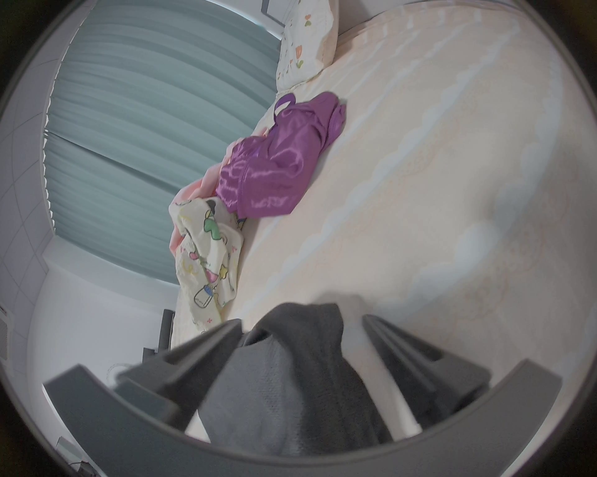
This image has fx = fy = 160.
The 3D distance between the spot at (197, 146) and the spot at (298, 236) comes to 1529 millimetres.
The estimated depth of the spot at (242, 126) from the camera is 1139 millimetres.
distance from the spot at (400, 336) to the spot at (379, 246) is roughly 51 millimetres
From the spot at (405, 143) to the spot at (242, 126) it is 1464 millimetres.
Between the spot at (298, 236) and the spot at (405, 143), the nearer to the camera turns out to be the spot at (405, 143).
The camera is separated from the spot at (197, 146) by 1133 millimetres.
